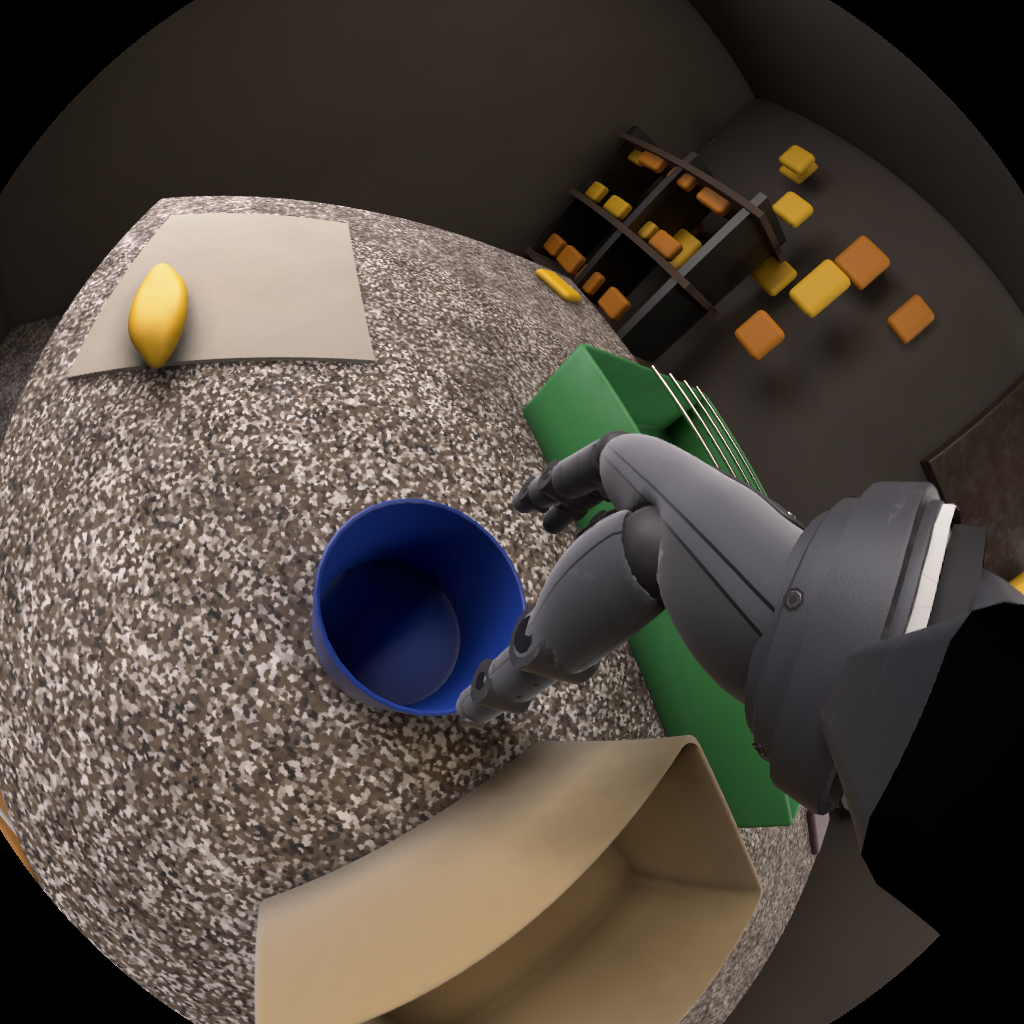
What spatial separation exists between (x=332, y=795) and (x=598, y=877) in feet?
0.845

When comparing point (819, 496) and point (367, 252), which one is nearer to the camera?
point (367, 252)

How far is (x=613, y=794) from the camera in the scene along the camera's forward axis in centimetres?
14.3

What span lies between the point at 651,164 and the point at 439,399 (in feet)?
5.161

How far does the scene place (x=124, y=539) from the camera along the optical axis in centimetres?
15.8

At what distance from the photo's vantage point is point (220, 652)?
177 mm

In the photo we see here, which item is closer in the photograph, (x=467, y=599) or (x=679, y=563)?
(x=679, y=563)

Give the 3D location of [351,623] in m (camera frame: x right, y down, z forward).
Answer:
(-0.117, 0.081, 0.238)

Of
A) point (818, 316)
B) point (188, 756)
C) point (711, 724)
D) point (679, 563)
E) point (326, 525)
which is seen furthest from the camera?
point (818, 316)

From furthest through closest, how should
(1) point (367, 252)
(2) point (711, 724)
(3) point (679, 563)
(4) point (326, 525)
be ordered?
(1) point (367, 252) > (2) point (711, 724) > (4) point (326, 525) > (3) point (679, 563)

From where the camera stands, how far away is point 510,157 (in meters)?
1.044

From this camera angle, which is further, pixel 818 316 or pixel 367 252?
pixel 818 316

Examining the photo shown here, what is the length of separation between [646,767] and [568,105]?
1983mm

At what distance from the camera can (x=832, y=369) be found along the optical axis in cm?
95.5

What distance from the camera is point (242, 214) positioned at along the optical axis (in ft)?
1.202

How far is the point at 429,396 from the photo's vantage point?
15.69 inches

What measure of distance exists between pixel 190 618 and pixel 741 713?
47.5 centimetres

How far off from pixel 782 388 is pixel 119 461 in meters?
1.798

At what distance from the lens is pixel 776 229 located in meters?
0.802

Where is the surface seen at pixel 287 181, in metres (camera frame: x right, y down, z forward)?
(-0.864, -1.271, 0.783)

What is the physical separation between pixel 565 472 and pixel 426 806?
0.250 m

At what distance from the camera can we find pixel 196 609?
7.03 inches

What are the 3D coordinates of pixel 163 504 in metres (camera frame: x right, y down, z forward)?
(-0.270, -0.006, 0.189)
